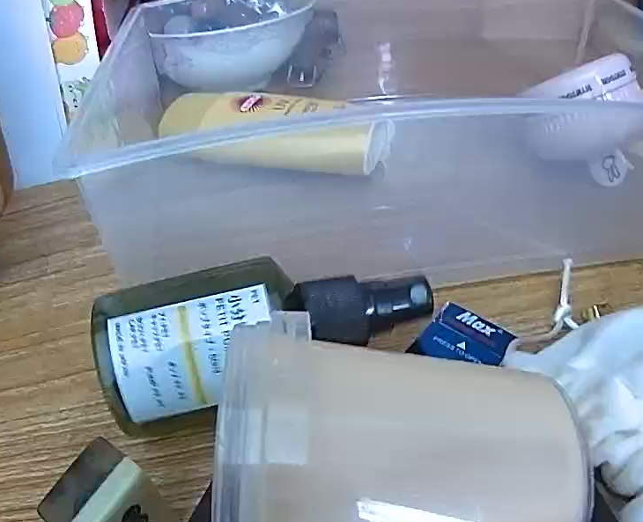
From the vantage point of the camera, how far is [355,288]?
0.492ft

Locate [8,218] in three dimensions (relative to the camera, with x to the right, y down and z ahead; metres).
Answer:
(-0.160, -0.027, 0.243)

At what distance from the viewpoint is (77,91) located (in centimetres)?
24.8

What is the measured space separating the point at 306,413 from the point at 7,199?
0.16m

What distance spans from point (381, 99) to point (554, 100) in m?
0.17

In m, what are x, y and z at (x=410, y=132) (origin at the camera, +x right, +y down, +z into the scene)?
(0.023, -0.034, 0.139)

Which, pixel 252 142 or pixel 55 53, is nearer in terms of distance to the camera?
pixel 252 142

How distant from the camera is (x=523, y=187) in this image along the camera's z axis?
161 mm

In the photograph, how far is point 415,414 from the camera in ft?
0.28

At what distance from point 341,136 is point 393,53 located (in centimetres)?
17.0

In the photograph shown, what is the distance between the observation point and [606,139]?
0.491 feet

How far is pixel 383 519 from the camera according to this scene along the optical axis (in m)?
0.08

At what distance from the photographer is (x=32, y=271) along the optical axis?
8.31 inches

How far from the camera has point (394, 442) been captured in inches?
3.18

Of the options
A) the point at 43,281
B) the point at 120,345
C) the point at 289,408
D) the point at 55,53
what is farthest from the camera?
the point at 55,53

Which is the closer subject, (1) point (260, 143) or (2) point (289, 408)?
(2) point (289, 408)

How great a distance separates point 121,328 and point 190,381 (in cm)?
2.2

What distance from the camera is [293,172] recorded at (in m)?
0.14

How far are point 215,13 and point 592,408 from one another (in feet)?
0.81

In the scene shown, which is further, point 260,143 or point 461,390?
point 260,143

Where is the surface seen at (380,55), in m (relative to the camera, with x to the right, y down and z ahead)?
(0.029, -0.114, 0.283)

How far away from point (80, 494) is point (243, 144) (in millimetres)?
91

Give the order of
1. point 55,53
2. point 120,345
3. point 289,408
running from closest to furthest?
point 289,408 < point 120,345 < point 55,53
